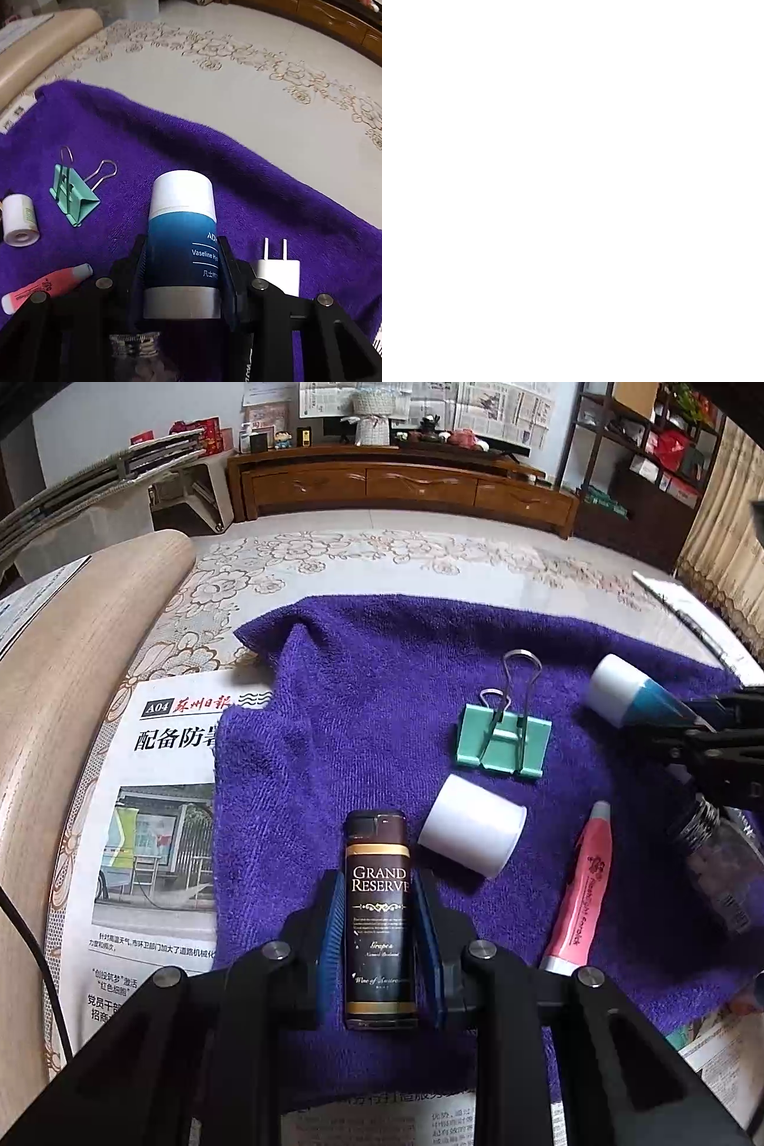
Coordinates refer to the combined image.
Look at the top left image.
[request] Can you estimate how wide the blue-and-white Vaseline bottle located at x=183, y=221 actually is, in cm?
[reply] About 3.6cm.
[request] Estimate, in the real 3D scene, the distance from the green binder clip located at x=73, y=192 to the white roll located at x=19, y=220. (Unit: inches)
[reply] About 1.9in.
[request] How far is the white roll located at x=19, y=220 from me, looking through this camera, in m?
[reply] About 0.125m.
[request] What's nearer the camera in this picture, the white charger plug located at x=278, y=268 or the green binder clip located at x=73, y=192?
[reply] The white charger plug.
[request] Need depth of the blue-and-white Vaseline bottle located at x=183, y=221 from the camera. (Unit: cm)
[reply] About 10.2cm.
